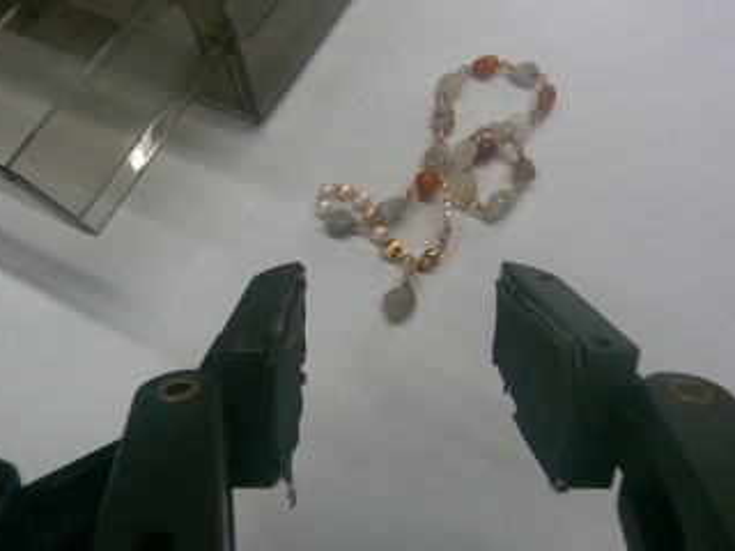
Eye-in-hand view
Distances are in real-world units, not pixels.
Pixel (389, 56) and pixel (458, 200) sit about three inches from each other.
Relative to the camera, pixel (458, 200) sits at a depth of seven inches.
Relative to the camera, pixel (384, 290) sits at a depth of six inches.
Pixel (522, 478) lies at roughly five inches from the camera.
